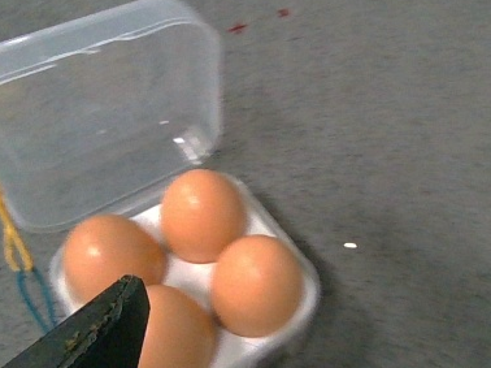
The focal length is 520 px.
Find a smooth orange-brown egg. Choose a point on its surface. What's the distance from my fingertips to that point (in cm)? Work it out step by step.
Where the fingertips would meet: pixel (345, 293), depth: about 10.0 cm
Smooth orange-brown egg: pixel (109, 247), depth: about 21.5 cm
Forward = object depth - fingertip depth = 21.5 - 10.0 = 11.5 cm
Right of the fingertips: about -8.9 cm
Down from the fingertips: about 0.7 cm
Total distance = sqrt(forward^2 + right^2 + down^2) = sqrt(11.5^2 + (-8.9)^2 + 0.7^2) = 14.6 cm
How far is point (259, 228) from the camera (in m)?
0.255
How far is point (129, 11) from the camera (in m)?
0.188
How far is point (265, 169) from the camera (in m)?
0.324
